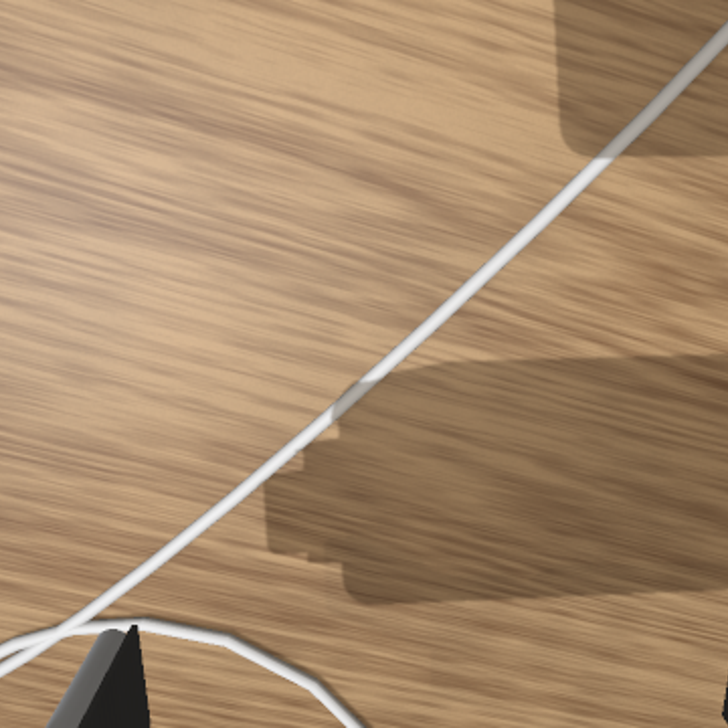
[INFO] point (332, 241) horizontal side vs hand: Left
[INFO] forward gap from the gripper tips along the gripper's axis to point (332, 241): 0.054 metres
